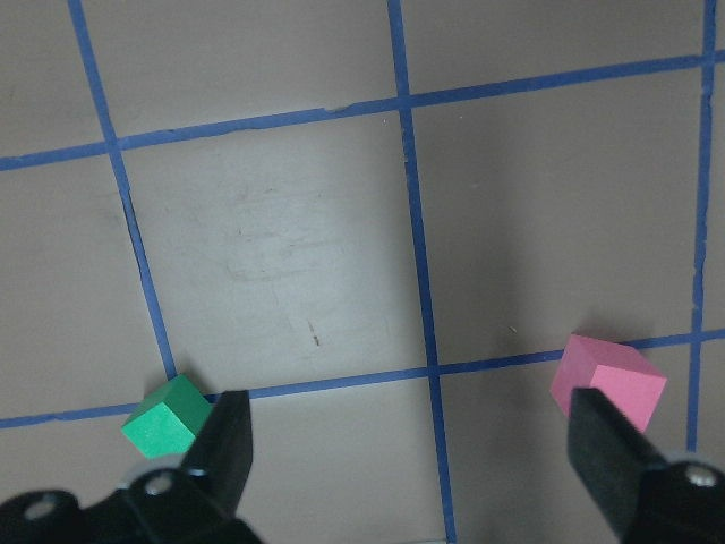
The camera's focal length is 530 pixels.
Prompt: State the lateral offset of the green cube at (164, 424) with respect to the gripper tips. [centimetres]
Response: About 19.0 cm to the left.

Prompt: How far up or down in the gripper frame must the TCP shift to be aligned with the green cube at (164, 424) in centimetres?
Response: Go 14.6 cm down.

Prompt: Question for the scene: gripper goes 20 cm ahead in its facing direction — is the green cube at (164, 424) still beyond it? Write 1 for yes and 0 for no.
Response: 1

